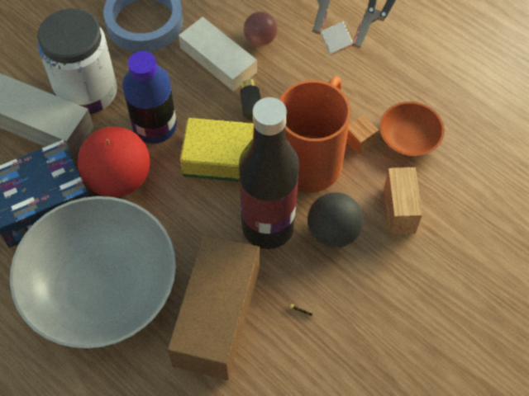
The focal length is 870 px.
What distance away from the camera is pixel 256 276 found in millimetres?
949

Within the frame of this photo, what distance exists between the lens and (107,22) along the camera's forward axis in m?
1.092

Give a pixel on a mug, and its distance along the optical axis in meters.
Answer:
[317, 120], 1.005 meters

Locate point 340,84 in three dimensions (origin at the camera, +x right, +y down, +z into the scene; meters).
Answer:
(0.085, -0.128, 0.982)

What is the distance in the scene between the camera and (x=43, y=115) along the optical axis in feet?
3.308

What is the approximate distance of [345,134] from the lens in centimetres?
93.2

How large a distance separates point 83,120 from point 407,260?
40.6 cm

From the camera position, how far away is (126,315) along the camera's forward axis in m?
0.928

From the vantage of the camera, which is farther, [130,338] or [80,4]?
[80,4]

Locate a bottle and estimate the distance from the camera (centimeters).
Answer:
[269, 178], 84.0 centimeters

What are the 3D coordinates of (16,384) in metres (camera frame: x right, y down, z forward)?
(-0.257, 0.193, 0.898)

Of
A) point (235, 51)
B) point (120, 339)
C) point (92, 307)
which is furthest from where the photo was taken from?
point (235, 51)

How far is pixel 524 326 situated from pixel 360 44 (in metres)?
0.363

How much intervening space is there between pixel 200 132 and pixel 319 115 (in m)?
0.138

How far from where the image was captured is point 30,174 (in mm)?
960

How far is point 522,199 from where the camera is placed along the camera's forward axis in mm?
1002

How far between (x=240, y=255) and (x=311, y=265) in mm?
97

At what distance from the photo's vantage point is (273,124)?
775mm

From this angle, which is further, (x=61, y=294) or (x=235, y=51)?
(x=235, y=51)
